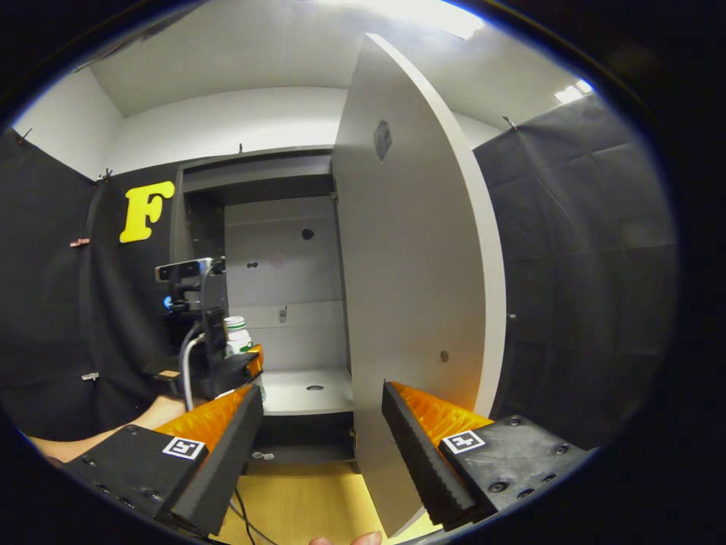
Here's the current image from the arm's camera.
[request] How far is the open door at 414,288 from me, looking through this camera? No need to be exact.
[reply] I'd estimate 187mm.
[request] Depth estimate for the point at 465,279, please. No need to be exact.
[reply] 124mm, roughly.
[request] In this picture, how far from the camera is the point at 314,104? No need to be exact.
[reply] It's about 1090mm away.
